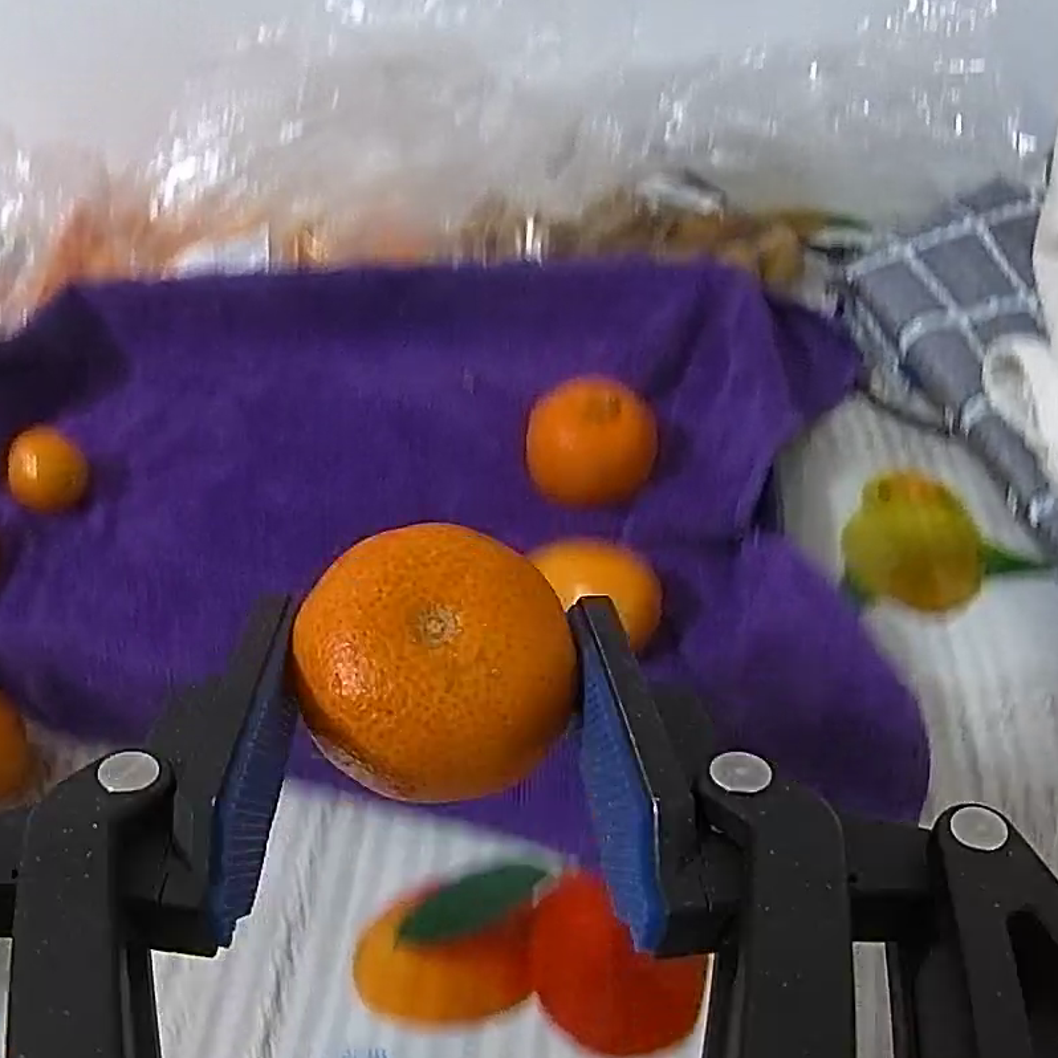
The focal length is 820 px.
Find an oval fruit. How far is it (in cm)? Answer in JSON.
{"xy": [435, 670], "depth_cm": 9.8}
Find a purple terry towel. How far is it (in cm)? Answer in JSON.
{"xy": [267, 419], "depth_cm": 33.0}
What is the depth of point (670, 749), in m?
0.08
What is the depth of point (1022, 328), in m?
0.25
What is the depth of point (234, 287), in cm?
36.8
